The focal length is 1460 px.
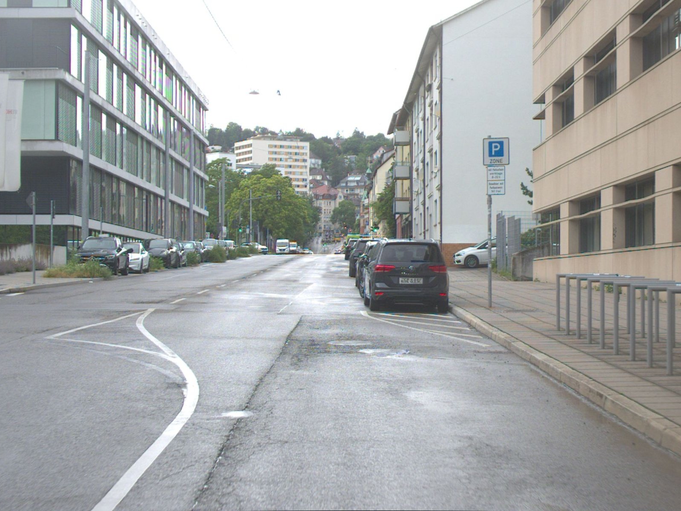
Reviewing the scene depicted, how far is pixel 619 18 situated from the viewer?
4034 cm

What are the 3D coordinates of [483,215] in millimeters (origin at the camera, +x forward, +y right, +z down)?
(76586, 7527, -2096)

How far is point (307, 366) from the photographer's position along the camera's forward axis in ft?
57.6

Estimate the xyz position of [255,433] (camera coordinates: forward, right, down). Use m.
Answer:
(11.71, -0.68, 1.42)

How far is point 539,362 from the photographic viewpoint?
1891 cm

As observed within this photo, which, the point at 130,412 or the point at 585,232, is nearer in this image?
the point at 130,412

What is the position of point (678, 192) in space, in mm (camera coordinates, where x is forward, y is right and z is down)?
(32947, 7665, -1411)

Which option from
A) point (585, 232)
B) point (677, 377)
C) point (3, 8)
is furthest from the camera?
point (3, 8)

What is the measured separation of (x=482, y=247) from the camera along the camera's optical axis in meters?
74.7

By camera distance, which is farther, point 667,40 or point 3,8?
point 3,8

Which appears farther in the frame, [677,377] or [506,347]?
[506,347]

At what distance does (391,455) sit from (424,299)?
2202 cm

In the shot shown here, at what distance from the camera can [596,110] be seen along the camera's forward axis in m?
44.2

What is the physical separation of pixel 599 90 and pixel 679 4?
11522 millimetres

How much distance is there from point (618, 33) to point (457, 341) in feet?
67.4

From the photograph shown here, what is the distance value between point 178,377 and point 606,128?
28.4 meters

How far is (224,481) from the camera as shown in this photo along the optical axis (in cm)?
935

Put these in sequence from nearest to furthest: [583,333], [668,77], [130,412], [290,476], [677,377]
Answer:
[290,476], [130,412], [677,377], [583,333], [668,77]

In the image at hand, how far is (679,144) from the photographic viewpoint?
108 feet

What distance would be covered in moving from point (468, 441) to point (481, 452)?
54cm

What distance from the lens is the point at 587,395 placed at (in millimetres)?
14852

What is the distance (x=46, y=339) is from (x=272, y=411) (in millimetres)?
9303

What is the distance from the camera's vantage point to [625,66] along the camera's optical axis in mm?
42883
